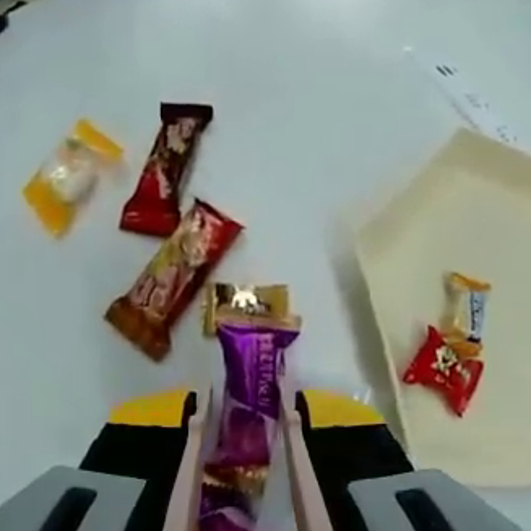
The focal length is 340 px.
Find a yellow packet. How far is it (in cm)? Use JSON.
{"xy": [62, 184], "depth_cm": 19.2}
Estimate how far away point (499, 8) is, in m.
0.36
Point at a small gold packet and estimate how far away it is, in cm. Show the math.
Position in the image: (228, 301)
Endpoints: (205, 309), (288, 309)
Size in the image = 288 - 205 = 83 px
Actual size: about 4.1 cm
Distance = focal length * actual size / size in the image = 340 * 4.1 / 83 = 16.8 cm
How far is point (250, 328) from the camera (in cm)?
15.5
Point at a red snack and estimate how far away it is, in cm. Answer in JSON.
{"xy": [151, 211], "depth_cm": 18.9}
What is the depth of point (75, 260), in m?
0.19
